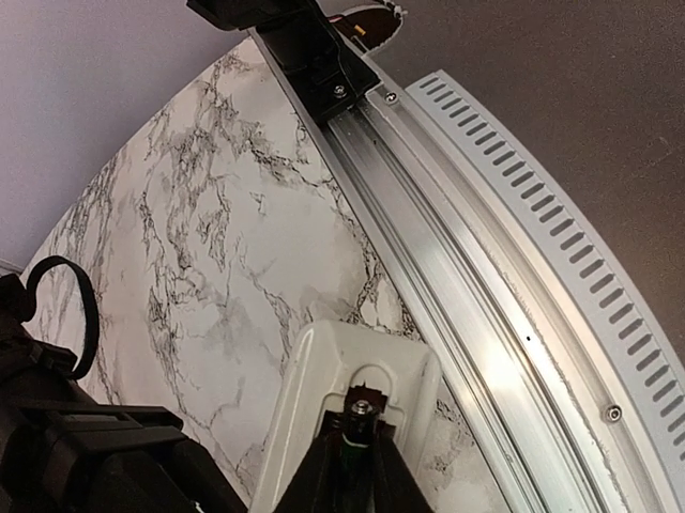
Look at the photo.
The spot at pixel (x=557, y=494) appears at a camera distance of 5.9 inches.
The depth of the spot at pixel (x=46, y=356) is 4.1 inches.
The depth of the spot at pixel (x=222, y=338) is 10.6 inches.
